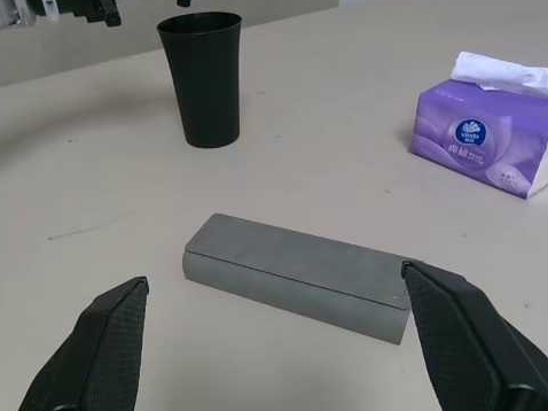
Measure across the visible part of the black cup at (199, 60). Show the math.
Real size ≈ 13.1 cm
Endpoints: (199, 13), (199, 146)
Size in the image = 146 - 13 = 133 px
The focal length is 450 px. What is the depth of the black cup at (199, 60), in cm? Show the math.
Depth = focal length × real size / size in the image = 450 × 13.1 / 133 = 44.3 cm
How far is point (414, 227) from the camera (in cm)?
36.0
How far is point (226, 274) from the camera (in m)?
0.31
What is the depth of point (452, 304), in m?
0.10
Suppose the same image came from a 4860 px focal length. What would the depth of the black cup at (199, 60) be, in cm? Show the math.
Depth = focal length × real size / size in the image = 4860 × 13.1 / 133 = 478.7 cm
